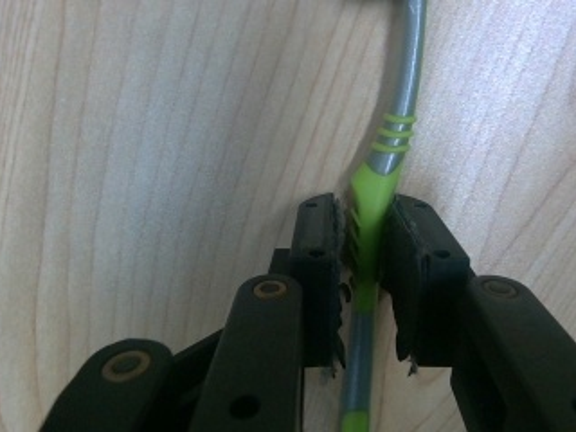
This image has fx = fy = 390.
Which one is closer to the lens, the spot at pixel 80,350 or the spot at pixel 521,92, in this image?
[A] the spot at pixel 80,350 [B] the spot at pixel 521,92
[B] the spot at pixel 521,92
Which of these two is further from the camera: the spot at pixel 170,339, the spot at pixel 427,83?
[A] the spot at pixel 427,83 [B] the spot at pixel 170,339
[B] the spot at pixel 170,339
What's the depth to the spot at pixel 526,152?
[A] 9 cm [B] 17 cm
[A] 9 cm
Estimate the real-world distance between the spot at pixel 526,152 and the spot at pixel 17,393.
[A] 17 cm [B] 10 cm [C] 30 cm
[A] 17 cm
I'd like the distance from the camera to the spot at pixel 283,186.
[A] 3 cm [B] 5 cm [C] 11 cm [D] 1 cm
[C] 11 cm
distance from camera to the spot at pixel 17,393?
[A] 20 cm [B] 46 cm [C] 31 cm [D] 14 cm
[D] 14 cm
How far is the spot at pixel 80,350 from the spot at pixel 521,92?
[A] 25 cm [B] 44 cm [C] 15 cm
[C] 15 cm
